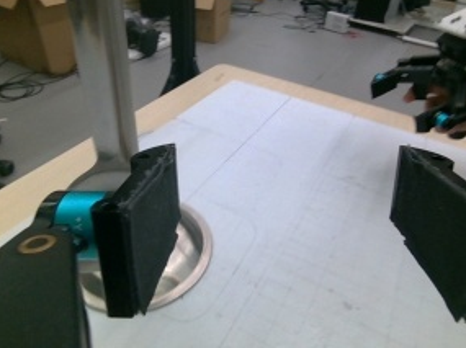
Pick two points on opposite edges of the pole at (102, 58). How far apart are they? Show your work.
True size ≈ 3.4 cm
Endpoints: (77, 62), (126, 56)
Apparent size = √((126 − 77)² + (62 − 56)²) = 49 px
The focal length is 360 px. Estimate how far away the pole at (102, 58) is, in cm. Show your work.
Depth = focal length × true size / apparent size = 360 × 3.4 / 49 = 25.0 cm
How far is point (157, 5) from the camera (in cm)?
314.1
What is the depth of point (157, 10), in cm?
316.6
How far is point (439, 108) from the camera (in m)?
0.453
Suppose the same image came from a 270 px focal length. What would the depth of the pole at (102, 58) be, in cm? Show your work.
Depth = focal length × true size / apparent size = 270 × 3.4 / 49 = 18.7 cm
